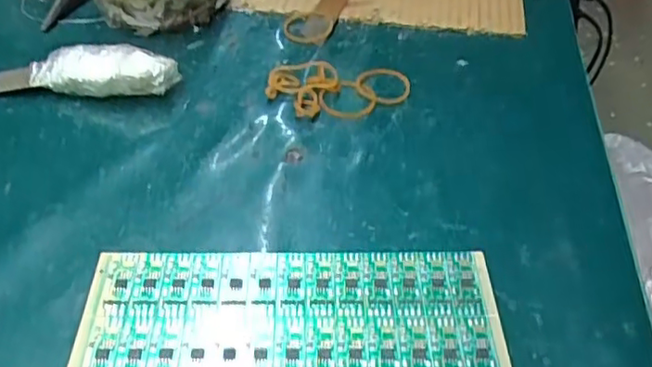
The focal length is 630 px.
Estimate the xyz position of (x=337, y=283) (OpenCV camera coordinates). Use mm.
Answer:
(5, 42, 263)

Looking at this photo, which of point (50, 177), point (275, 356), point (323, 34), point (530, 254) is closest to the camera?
point (275, 356)

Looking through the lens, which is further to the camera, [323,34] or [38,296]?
[323,34]

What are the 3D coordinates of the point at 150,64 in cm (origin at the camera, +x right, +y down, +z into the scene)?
(-9.6, -6.5, 34.3)

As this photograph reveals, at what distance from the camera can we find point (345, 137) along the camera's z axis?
1.089 feet

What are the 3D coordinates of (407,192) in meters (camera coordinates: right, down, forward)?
(0.039, 0.004, 0.305)

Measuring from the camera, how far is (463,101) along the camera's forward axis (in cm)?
36.2

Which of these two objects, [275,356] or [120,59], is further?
[120,59]

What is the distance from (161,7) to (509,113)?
0.722 feet

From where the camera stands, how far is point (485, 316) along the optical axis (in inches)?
9.94

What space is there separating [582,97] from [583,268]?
13.0 centimetres

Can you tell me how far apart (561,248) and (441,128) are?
92 millimetres

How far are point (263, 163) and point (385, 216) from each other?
0.068 m

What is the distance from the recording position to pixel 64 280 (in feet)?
0.872

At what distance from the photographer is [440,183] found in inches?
12.21

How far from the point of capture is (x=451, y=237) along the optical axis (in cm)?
28.4

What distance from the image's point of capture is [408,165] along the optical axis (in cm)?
31.7

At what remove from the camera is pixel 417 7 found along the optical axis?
0.657 meters

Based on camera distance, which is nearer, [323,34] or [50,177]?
[50,177]

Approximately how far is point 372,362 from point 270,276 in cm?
5.6

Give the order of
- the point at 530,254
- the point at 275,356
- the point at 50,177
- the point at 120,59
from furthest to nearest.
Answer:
the point at 120,59
the point at 50,177
the point at 530,254
the point at 275,356

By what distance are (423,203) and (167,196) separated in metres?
0.123

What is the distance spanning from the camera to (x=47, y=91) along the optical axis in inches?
13.85
